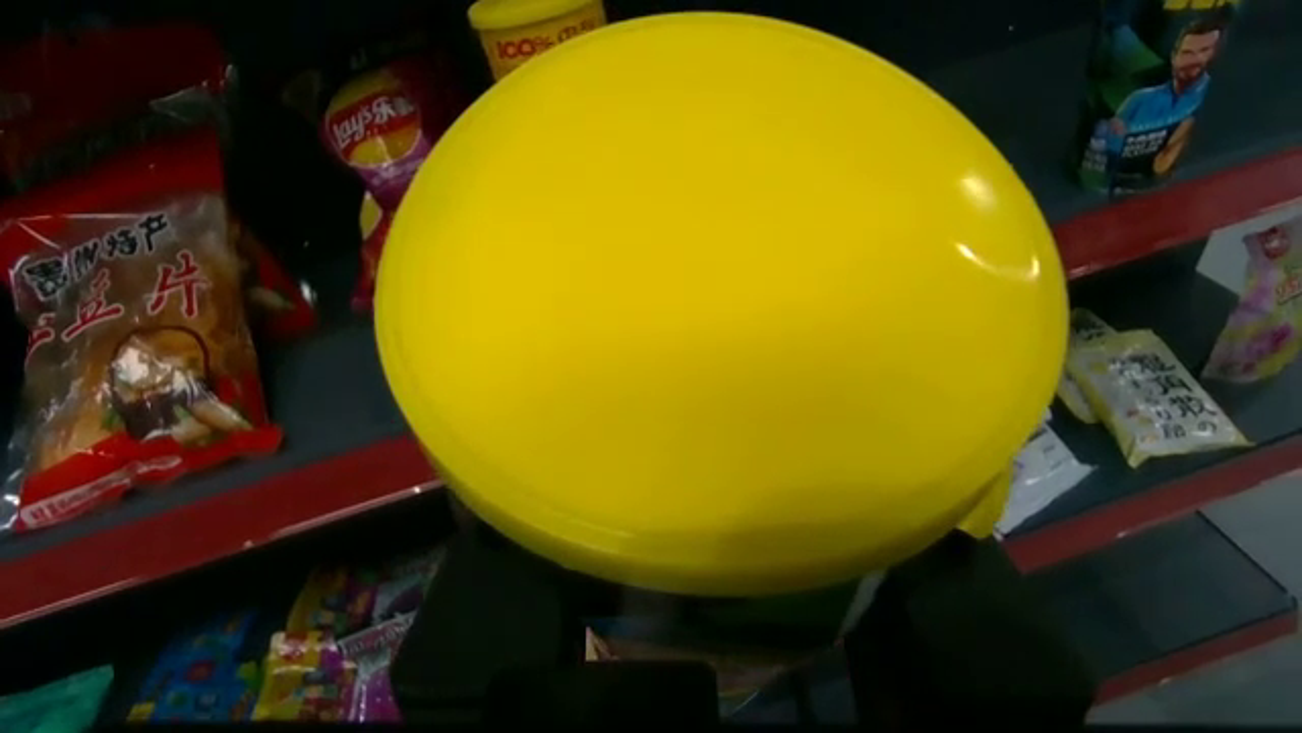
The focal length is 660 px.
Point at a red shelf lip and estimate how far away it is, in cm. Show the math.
Position in the image: (110, 560)
Edges: (201, 501), (219, 557)
Size in pixels = sqrt((219 - 201)^2 + (557 - 501)^2) = 59 px
True size ≈ 3.9 cm
Depth = focal length * true size / size in pixels = 660 * 3.9 / 59 = 43.6 cm
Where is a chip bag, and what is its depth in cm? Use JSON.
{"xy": [143, 408], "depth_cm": 42.8}
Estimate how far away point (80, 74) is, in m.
0.51
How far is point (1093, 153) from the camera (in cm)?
46.2
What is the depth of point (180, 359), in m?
0.43
